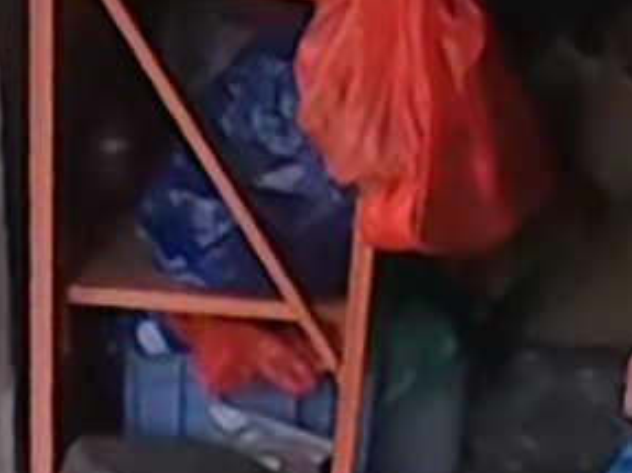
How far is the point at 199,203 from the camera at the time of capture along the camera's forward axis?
211.2cm

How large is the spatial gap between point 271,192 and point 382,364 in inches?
16.82

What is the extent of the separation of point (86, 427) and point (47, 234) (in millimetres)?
319

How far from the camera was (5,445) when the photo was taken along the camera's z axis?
85.66 inches

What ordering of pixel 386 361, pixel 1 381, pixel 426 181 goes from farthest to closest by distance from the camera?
pixel 386 361, pixel 1 381, pixel 426 181

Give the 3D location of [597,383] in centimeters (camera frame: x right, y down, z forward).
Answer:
(50.3, 26.5, 287.2)

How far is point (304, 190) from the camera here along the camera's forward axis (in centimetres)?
209.7

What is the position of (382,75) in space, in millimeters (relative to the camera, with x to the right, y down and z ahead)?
(76, -185, 1872)

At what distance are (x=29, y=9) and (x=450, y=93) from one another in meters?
0.50

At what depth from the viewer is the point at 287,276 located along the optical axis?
2139 mm

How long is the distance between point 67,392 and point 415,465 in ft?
2.09

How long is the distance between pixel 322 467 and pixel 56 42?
2.481ft

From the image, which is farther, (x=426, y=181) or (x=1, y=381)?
(x=1, y=381)

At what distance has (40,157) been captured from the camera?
202.9 centimetres

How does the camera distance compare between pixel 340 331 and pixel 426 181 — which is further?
pixel 340 331

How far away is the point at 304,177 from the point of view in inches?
83.36

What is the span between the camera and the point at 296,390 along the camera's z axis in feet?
7.76

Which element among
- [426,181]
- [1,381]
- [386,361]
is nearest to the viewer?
[426,181]

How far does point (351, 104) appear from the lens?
6.239 ft

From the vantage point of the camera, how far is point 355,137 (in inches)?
74.55

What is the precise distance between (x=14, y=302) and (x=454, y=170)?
0.59 meters

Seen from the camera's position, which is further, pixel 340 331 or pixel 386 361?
pixel 386 361

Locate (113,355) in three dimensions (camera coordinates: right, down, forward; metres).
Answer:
(-0.276, 0.164, 2.302)
